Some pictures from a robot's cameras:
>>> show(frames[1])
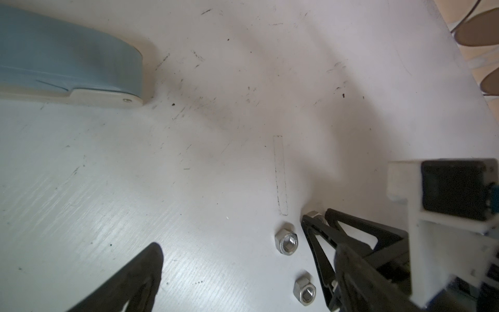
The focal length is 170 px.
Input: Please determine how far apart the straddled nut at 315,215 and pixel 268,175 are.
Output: 79 millimeters
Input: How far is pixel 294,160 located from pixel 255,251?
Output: 109 millimeters
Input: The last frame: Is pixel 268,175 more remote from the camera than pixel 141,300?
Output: Yes
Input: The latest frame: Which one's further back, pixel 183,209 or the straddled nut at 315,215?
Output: The straddled nut at 315,215
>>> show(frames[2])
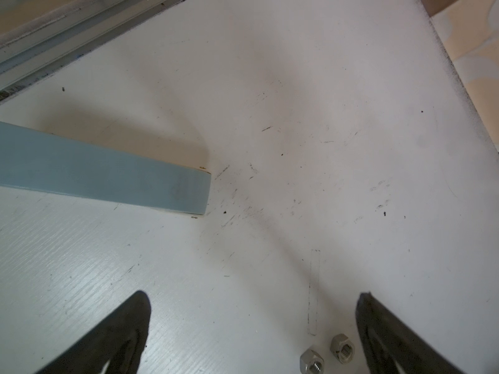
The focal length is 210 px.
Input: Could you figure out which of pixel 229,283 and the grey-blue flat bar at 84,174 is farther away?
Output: Pixel 229,283
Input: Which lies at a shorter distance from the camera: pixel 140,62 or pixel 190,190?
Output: Pixel 190,190
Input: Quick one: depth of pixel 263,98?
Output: 235 millimeters
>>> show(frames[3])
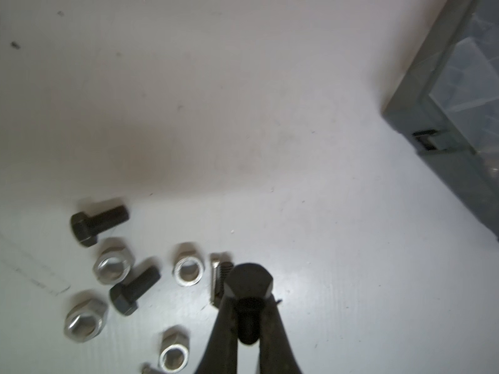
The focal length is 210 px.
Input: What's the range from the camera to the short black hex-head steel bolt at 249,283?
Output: 88 millimeters
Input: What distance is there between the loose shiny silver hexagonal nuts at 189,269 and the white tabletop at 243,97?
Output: 150 millimeters
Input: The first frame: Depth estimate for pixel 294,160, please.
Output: 215 millimeters
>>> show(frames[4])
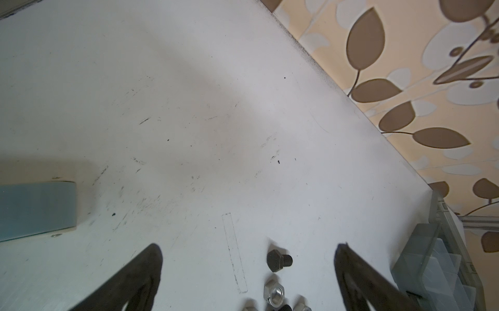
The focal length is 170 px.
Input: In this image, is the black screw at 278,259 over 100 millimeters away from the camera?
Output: Yes
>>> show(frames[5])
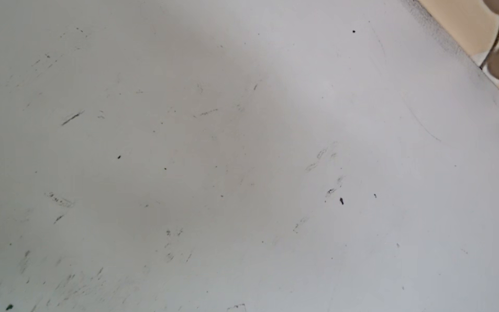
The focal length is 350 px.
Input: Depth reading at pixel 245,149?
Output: 256 millimeters
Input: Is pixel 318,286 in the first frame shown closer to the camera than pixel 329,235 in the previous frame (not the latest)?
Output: Yes
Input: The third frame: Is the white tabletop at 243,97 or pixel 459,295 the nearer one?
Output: The white tabletop at 243,97
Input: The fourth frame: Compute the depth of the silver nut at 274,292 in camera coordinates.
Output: 218 millimeters
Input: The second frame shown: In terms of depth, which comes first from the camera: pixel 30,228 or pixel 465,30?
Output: Pixel 30,228
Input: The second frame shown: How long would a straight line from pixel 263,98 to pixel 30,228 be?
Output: 236 millimeters
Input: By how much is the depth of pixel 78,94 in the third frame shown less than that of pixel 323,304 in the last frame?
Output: 82 millimeters
